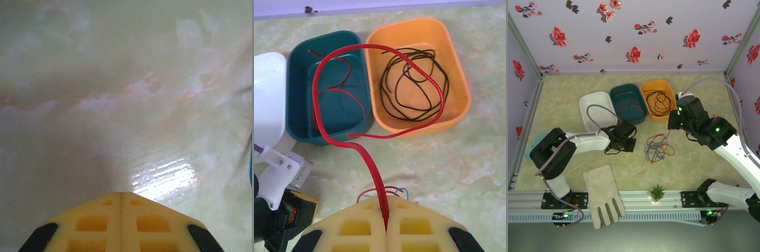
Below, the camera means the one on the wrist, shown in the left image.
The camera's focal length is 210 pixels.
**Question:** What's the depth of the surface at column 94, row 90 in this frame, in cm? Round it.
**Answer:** 9

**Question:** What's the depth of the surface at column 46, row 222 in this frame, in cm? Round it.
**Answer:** 6

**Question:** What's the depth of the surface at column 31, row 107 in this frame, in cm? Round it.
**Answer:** 9

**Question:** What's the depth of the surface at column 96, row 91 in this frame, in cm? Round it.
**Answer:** 9

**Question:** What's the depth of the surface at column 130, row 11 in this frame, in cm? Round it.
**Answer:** 9

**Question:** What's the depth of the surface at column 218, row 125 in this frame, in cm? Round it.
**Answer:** 11

